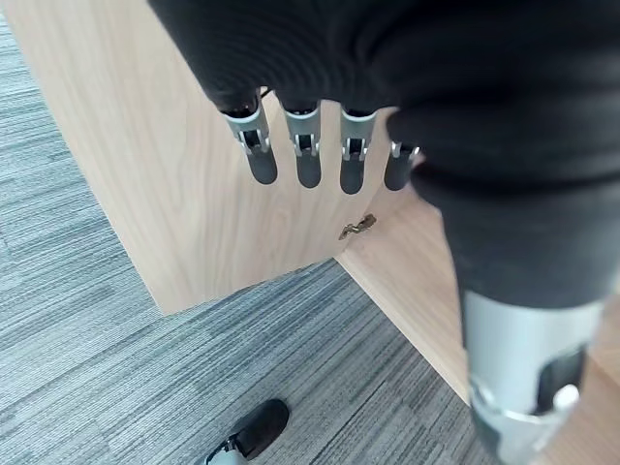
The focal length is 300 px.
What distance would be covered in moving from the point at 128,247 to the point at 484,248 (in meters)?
0.383

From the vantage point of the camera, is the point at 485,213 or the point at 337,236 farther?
the point at 337,236

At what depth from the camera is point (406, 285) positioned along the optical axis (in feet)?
2.181

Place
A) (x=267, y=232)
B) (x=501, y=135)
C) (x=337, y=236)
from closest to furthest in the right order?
(x=501, y=135) → (x=267, y=232) → (x=337, y=236)

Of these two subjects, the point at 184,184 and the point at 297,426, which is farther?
the point at 297,426

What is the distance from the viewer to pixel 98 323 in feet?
1.807

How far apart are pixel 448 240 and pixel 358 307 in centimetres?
63.8

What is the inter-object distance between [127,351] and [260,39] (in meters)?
0.613

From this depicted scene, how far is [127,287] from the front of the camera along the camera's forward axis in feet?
1.936

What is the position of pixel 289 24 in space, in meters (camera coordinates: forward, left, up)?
(0.063, 0.006, 0.046)

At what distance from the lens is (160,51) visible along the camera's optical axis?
0.719ft

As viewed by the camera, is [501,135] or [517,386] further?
[517,386]

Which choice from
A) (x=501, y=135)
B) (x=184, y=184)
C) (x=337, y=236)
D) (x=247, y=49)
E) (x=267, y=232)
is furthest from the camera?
(x=337, y=236)

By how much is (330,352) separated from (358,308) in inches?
4.79

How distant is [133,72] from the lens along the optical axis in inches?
8.70

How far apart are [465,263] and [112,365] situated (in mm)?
628

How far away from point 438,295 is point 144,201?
56.9 centimetres

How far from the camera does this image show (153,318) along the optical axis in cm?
57.4

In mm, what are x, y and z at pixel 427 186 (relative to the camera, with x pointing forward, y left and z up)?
(65, -24, 14)

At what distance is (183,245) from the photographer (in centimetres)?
40.1

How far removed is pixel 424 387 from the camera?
24.83 inches

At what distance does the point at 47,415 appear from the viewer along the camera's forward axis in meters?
0.474

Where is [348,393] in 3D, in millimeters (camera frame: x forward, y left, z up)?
(590, -61, -278)
